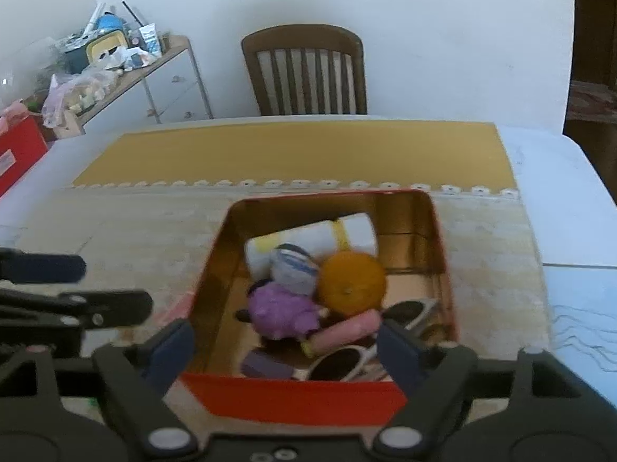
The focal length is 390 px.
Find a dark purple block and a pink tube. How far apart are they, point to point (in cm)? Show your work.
Dark purple block: pixel (267, 367), depth ≈ 26.9 cm
Pink tube: pixel (346, 332), depth ≈ 26.9 cm
Difference across the image ≈ 6.1 cm
Depth difference = 26.9 − 26.9 = 0.0 cm
Distance = √(difference across the image² + depth difference²) = √(6.1² + 0.0²) = 6.1 cm
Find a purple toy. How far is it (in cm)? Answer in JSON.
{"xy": [282, 310], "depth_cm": 27.4}
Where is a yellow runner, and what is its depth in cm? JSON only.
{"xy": [295, 152], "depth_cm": 52.5}
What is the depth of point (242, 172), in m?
0.52
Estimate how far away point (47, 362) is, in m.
0.07
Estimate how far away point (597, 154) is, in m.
1.55
